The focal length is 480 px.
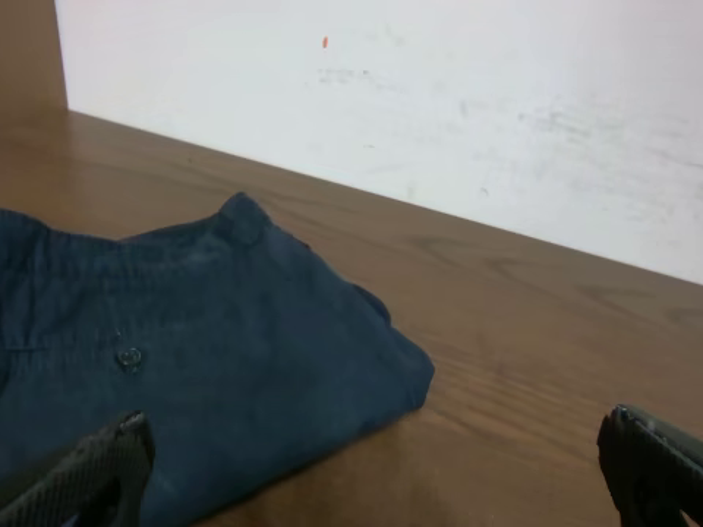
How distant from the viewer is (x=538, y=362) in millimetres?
390

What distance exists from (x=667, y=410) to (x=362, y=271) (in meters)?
0.283

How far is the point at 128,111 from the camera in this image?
26.54 inches

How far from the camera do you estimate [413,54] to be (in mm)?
536

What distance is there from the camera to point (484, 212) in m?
0.597

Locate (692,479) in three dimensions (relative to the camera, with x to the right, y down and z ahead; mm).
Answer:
(50, 32, 66)

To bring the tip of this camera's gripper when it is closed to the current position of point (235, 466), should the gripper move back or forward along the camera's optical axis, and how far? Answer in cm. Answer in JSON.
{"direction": "forward", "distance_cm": 13.8}

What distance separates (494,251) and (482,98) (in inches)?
6.90

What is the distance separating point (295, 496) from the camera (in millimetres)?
258

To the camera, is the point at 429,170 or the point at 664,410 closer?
the point at 664,410

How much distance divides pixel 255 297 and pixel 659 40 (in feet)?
1.555

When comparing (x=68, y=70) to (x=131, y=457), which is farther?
(x=68, y=70)

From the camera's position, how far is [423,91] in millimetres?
551

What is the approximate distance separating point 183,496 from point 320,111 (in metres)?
0.481

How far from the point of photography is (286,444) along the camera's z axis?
0.818 ft

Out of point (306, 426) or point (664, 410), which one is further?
point (664, 410)

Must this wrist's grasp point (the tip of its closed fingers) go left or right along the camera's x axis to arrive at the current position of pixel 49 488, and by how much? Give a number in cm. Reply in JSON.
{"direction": "left", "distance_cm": 4.7}

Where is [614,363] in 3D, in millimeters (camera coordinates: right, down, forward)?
(232, 89, 405)

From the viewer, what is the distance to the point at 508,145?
0.551m

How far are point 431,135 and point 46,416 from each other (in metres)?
0.473

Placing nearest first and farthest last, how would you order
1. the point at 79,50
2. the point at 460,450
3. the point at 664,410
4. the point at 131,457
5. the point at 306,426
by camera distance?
the point at 131,457
the point at 306,426
the point at 460,450
the point at 664,410
the point at 79,50

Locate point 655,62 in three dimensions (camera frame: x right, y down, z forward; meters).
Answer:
(0.315, -0.209, 0.472)

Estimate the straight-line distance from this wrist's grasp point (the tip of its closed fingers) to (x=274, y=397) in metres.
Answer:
0.183

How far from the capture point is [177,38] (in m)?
0.607

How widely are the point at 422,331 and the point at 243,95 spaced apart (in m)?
0.401

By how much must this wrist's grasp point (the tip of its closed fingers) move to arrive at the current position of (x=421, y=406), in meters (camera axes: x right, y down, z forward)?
(0.041, 0.059, 0.212)

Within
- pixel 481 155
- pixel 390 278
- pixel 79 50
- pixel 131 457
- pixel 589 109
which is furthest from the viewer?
pixel 79 50
